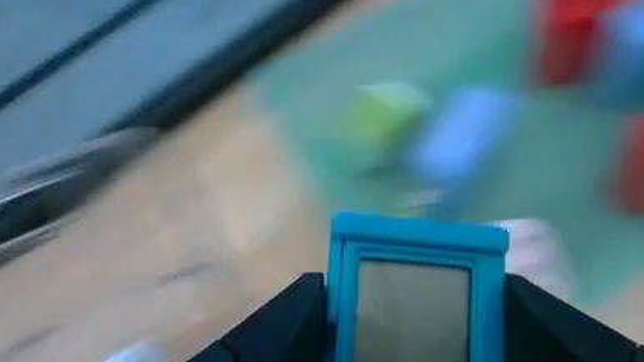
Is the spot at 249,352 nearer to the point the photo was taken from than the grey number display at pixel 416,349?
a) Yes b) No
-> a)
Is the spot at 634,165 nearer to the point the photo was taken from than the spot at 531,347?
a) Yes b) No
-> b)
How far from the camera would you say the spot at 75,346 is?
a) 174 millimetres b) 296 millimetres c) 103 millimetres
-> b)
Taking depth into account, what's the distance between the grey number display at pixel 416,349 and the spot at 226,224?
a) 335 millimetres b) 239 millimetres
-> b)
Using depth, how far is the spot at 142,326 from the spot at 75,346?
a) 15 millimetres b) 38 millimetres c) 60 millimetres d) 23 millimetres
-> b)
How far away from the viewer does the spot at 504,199 sit?
a) 147 millimetres b) 72 millimetres c) 605 millimetres d) 298 millimetres
-> d)
dist the spot at 504,199 to the spot at 531,347?
a) 383 millimetres b) 644 millimetres c) 228 millimetres d) 1081 millimetres
-> c)
